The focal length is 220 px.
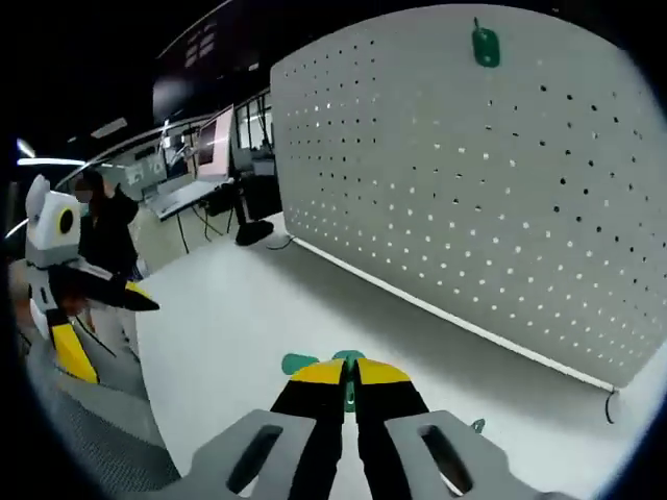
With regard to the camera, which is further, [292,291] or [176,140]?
[176,140]

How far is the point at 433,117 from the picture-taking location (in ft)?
0.563

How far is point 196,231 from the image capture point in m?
2.554

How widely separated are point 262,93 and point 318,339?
6217 millimetres

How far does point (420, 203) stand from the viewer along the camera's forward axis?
0.749ft

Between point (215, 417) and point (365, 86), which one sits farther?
point (365, 86)

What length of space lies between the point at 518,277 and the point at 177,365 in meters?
0.418

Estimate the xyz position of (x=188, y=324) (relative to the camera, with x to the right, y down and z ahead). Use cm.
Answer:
(-24.4, 10.6, 26.3)

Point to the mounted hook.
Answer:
[486, 46]

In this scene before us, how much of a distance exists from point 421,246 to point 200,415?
1.061 feet

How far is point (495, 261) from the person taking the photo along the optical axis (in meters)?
0.190

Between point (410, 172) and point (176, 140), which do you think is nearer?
point (410, 172)

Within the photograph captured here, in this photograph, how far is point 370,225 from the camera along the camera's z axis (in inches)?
11.67

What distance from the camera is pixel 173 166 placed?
10.421 ft

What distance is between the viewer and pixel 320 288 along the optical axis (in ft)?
1.099

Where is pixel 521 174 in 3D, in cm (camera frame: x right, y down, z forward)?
(15.2, -7.1, 13.7)

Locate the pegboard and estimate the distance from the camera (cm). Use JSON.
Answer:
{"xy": [500, 208], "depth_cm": 16.6}

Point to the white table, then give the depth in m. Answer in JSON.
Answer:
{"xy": [229, 313], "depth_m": 0.289}

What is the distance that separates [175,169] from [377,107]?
4.901 metres

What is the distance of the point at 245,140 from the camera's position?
4.879 meters
